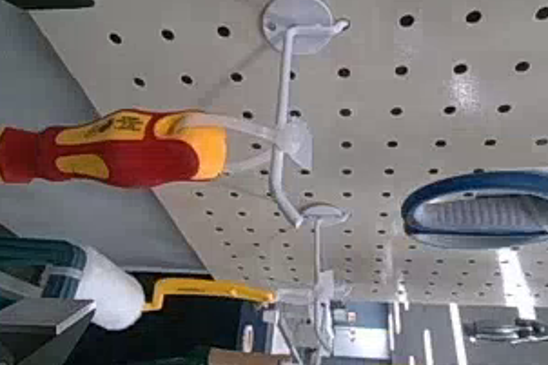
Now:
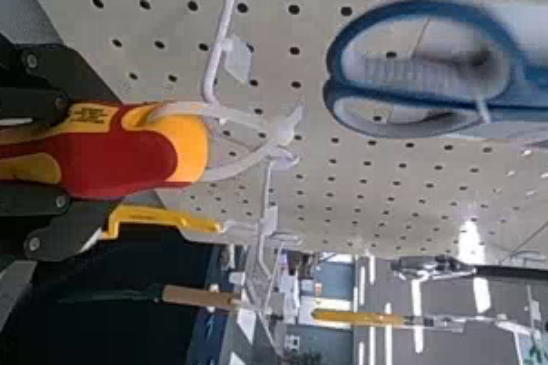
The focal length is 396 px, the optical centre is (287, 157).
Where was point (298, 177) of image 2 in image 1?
[346, 231]
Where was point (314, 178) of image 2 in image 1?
[363, 232]
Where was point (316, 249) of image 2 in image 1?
[364, 298]
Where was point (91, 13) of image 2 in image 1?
[132, 92]
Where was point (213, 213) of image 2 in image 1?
[255, 270]
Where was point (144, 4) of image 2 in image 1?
[185, 79]
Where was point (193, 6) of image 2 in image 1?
[237, 77]
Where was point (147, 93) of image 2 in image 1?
hidden
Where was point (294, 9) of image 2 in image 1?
[345, 73]
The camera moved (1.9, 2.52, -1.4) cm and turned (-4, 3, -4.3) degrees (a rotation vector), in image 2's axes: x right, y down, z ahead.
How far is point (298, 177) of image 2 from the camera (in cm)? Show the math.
In image 1: (346, 231)
Lens distortion: small
Without the rotation = (346, 231) rotated by (4, -3, 4.3) degrees = (320, 206)
Shift in y = 206 − 177 = 29 px
Pixels from centre = 206 − 157 = 49 px
Depth = (focal length × move down − pixels from centre × move ahead) ÷ shift = (396 × 2.52 − 49 × (-1.4)) ÷ 29 = (997.92 − (-68.6)) ÷ 29 = 1066.52 ÷ 29 = 36.8 cm
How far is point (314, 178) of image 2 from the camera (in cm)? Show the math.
In image 1: (363, 232)
Lens distortion: small
Without the rotation = (363, 232) rotated by (4, -3, 4.3) degrees = (336, 208)
Shift in y = 208 − 178 = 30 px
Pixels from centre = 208 − 157 = 51 px
Depth = (focal length × move down − pixels from centre × move ahead) ÷ shift = (396 × 2.52 − 51 × (-1.4)) ÷ 30 = (997.92 − (-71.4)) ÷ 30 = 1069.32 ÷ 30 = 35.6 cm
